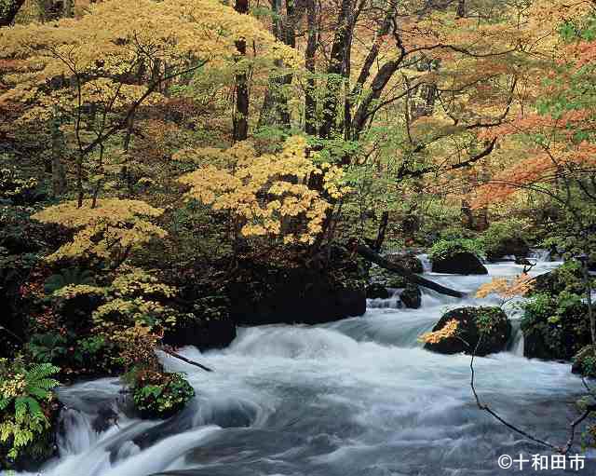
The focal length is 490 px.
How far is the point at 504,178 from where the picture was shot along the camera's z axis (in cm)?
809

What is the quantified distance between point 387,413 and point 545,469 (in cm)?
244

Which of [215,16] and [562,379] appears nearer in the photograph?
[215,16]

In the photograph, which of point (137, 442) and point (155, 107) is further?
point (155, 107)

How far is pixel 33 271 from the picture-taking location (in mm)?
8734

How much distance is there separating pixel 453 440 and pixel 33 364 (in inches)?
235

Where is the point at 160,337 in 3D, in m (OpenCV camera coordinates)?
(-2.17, 1.57, 7.80)

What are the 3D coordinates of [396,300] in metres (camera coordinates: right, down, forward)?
(2.69, 1.71, 13.52)

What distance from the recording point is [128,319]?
8.79 meters

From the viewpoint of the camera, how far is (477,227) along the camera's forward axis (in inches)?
866

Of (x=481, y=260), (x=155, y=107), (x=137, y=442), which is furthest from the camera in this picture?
(x=481, y=260)

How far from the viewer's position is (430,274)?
16.8m

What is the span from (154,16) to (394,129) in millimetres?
7078

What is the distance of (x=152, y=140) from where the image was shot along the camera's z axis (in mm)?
13633

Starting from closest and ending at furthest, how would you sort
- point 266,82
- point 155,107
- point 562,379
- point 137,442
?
point 137,442, point 562,379, point 266,82, point 155,107

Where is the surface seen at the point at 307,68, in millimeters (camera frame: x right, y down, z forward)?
(248, -4303, 12539)

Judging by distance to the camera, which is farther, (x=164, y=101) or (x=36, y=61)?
(x=164, y=101)

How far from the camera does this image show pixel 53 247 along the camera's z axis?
9500 millimetres

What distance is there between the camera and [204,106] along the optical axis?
15.4 m

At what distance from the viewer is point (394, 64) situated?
11328 mm

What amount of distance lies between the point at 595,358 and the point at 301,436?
15.9 ft

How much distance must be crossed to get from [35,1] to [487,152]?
15.5 m

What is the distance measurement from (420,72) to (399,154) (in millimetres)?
4604
